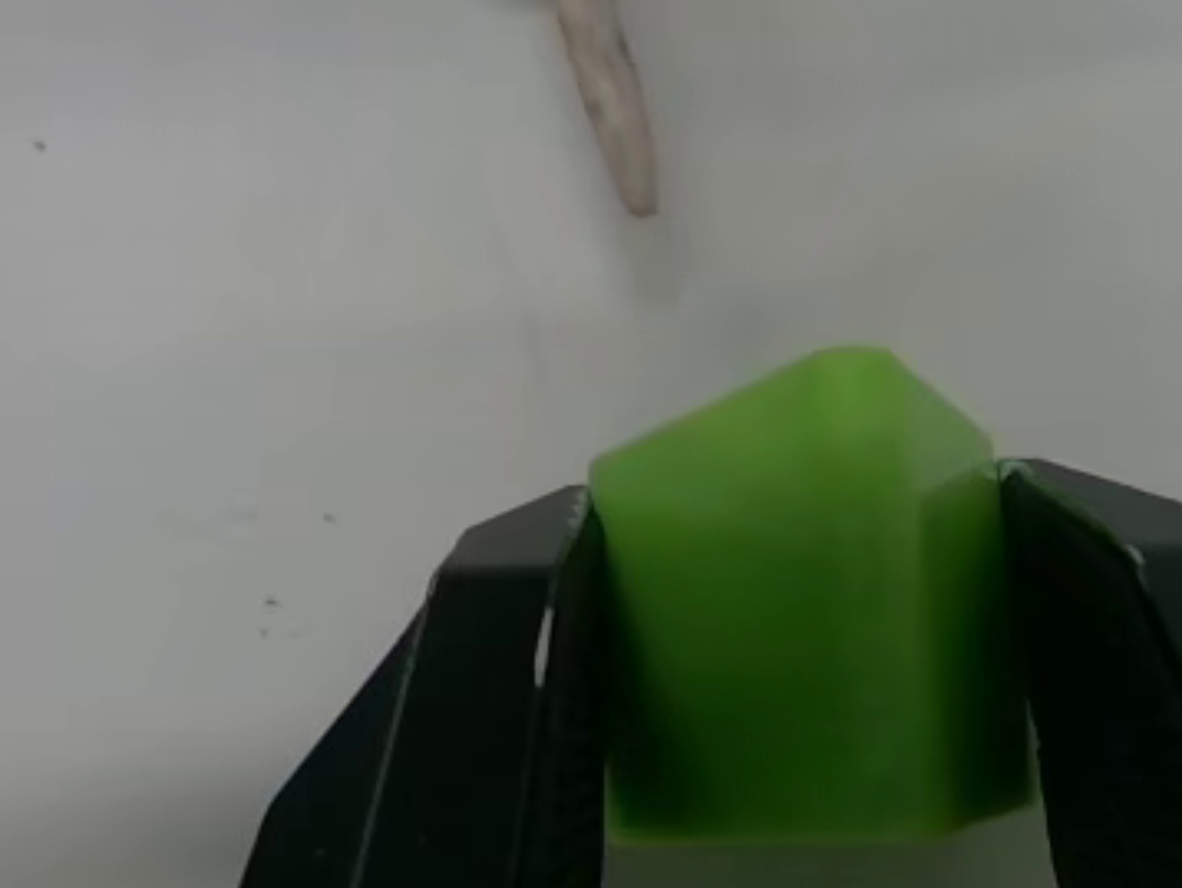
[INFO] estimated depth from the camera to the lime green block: 7.9 cm
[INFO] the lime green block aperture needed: 2.6 cm
